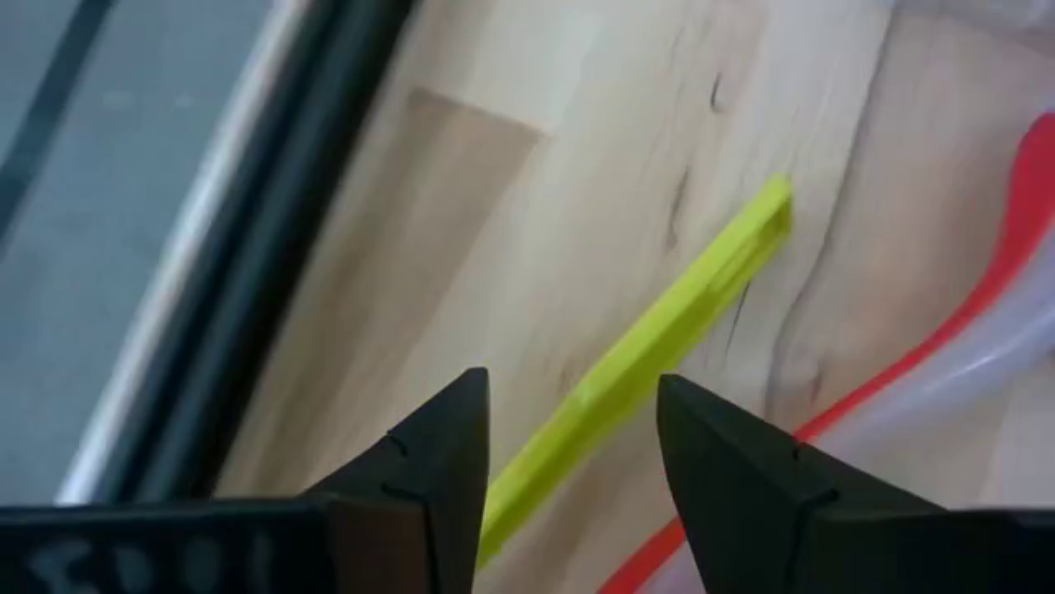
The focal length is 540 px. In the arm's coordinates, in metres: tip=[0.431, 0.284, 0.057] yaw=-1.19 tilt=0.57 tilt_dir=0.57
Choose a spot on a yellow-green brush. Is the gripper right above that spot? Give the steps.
Yellow-green brush: pixel (642, 357)
Where the gripper would land: (583, 397)
Error right in the picture ≈ 0.014 m
Error up in the picture ≈ 0.010 m
Picture right, in the arm's axes = (cos(yaw), sin(yaw)) = (cos(-1.19), sin(-1.19)) = (0.372, -0.928)
Picture up, in the arm's axes = (-sin(yaw), cos(yaw)) = (0.928, 0.372)
Move = error right × picture right + error up × picture up = 0.014 × (0.372, -0.928) + 0.010 × (0.928, 0.372) = (0.014, -0.009) m
Target = tip + move = (0.431, 0.284) + (0.014, -0.009) = (0.445, 0.275) m
Length of the move = √(0.014² + (-0.009)²) = 0.017 m
Lined up (within 0.02 m)? 0.017 < 0.02, so yes
